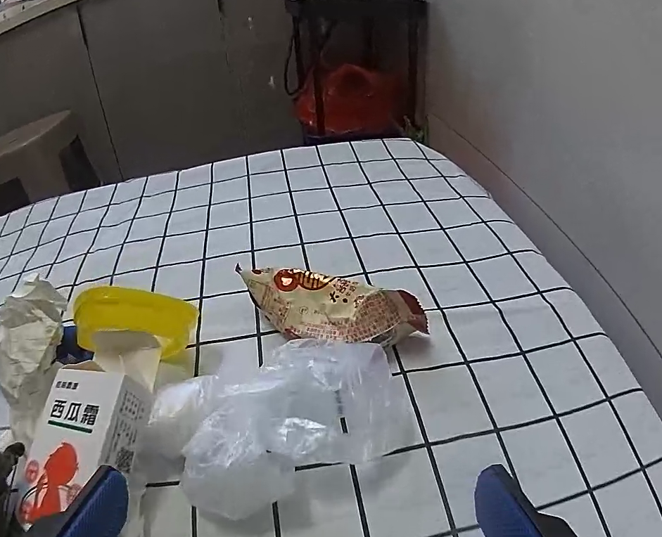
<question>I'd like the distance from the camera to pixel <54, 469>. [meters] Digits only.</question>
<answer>0.145</answer>
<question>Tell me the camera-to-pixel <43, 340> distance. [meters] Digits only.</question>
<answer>0.198</answer>
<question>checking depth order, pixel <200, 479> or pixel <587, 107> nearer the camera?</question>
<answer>pixel <200, 479></answer>
